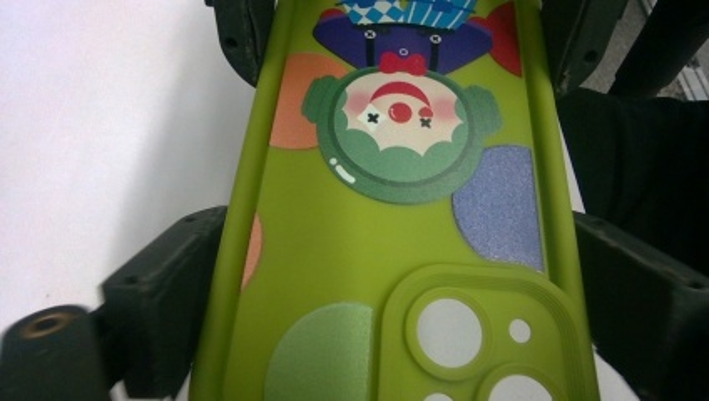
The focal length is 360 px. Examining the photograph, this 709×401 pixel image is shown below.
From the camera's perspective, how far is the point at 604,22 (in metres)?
0.08

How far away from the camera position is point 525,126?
8.2 cm

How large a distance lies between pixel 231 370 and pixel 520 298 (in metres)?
0.05

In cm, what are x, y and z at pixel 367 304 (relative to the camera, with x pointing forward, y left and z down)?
(6.7, -0.2, 1.9)

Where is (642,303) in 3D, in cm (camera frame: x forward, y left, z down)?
(5.7, -4.6, 1.6)

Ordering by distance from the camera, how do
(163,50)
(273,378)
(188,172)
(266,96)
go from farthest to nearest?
(163,50)
(188,172)
(266,96)
(273,378)

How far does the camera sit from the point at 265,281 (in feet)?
0.23

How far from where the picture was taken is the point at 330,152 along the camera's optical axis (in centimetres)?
8.0

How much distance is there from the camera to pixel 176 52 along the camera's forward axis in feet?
0.73

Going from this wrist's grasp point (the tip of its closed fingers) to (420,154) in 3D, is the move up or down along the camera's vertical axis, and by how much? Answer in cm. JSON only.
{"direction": "up", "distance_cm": 1.8}

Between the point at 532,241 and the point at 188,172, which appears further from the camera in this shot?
the point at 188,172

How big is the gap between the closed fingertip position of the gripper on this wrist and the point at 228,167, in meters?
0.11

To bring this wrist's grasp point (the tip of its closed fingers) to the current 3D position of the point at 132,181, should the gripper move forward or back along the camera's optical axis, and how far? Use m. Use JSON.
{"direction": "forward", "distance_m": 0.075}

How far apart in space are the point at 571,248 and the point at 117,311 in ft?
0.26

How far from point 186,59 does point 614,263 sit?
0.782 feet

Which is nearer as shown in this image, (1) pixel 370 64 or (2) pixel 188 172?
(1) pixel 370 64

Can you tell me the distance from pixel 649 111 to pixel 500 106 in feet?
1.06

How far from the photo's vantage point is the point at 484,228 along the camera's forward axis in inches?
2.89

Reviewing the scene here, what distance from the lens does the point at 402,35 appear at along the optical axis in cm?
9.1

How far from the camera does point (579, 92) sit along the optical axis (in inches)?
12.68

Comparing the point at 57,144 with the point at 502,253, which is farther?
the point at 57,144

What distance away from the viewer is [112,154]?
0.638 feet

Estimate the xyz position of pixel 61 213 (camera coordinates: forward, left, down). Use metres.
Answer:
(0.181, 0.148, 0.006)

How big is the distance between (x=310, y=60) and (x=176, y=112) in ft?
0.48

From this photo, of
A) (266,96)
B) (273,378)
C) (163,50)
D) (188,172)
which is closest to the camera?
(273,378)

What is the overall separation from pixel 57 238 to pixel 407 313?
0.624ft

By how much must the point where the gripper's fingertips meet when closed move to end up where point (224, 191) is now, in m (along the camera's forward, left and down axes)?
(0.073, 0.076, -0.012)
